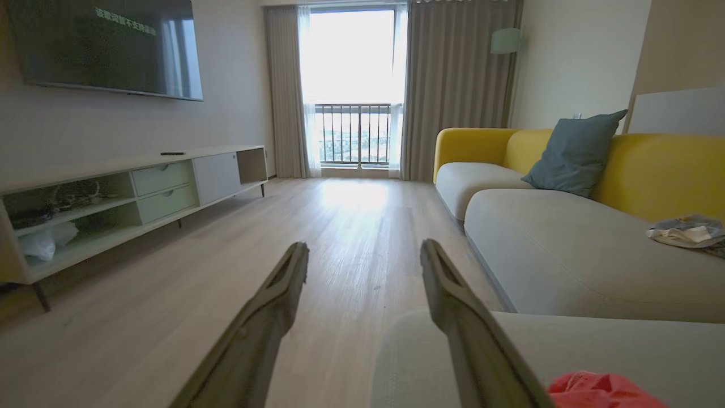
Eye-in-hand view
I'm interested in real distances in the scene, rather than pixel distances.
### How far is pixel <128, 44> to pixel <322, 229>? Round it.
Approx. 1.5 meters.

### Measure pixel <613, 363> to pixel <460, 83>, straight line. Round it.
Approx. 3.2 meters.

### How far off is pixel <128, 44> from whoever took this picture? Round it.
Approx. 1.5 meters.

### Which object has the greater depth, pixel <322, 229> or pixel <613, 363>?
Pixel <322, 229>.

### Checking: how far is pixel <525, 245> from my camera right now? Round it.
Approx. 0.9 meters.

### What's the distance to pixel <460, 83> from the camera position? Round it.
Approx. 3.1 meters.

